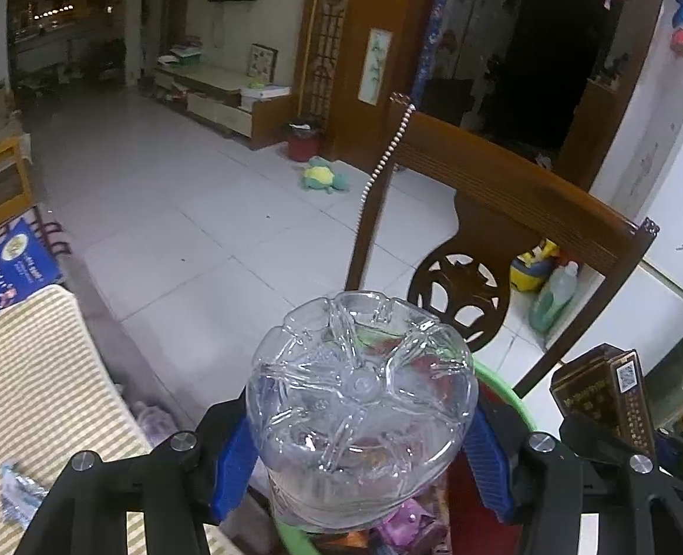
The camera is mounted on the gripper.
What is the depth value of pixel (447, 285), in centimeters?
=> roughly 54.5 cm
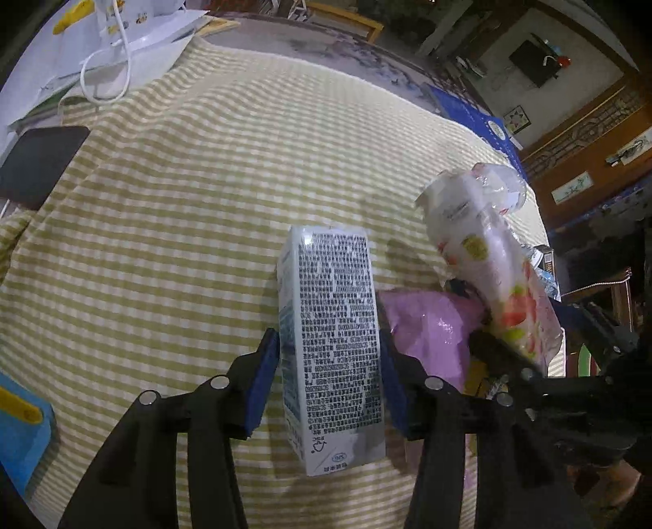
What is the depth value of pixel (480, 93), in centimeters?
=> roughly 191.1 cm
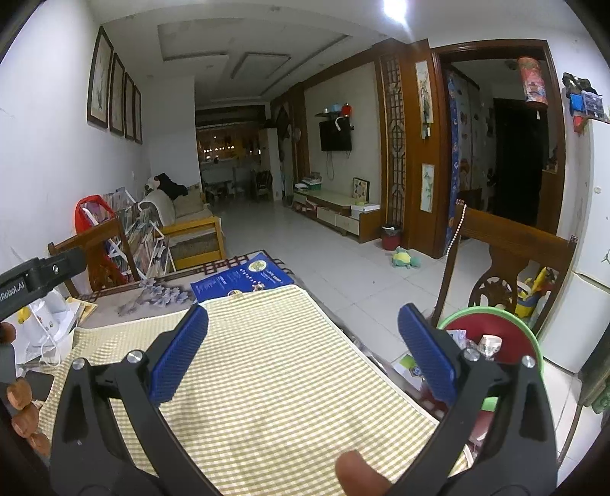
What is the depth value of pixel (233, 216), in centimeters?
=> roughly 411.6 cm
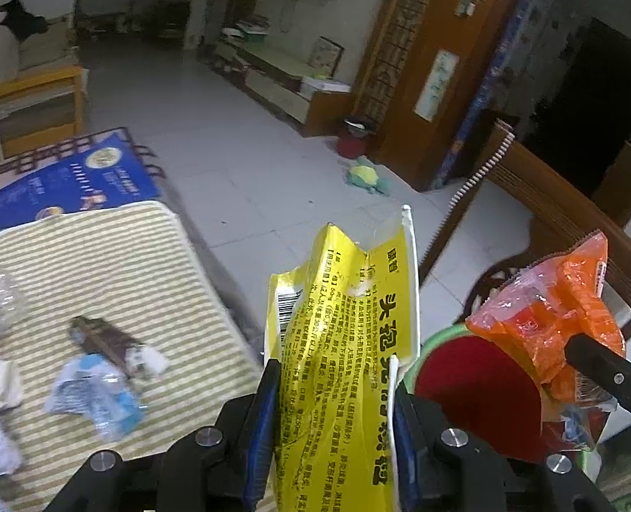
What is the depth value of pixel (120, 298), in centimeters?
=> roughly 32.3 cm
